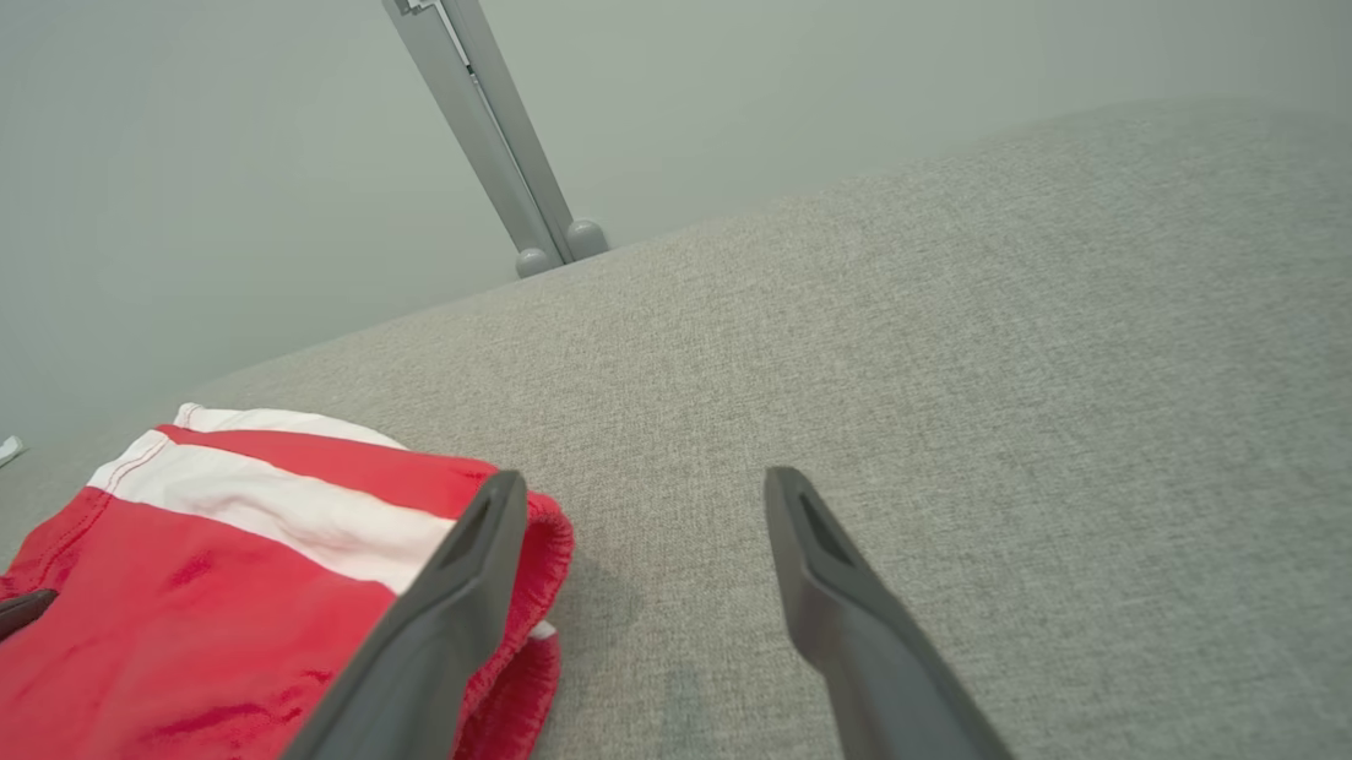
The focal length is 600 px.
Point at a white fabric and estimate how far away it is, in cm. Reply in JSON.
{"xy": [369, 537], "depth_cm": 19.3}
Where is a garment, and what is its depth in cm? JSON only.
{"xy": [238, 543], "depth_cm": 21.9}
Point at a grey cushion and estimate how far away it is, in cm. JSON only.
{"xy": [1055, 335], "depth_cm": 17.7}
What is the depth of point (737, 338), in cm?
22.1
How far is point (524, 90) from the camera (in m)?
0.529
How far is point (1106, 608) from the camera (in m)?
0.124
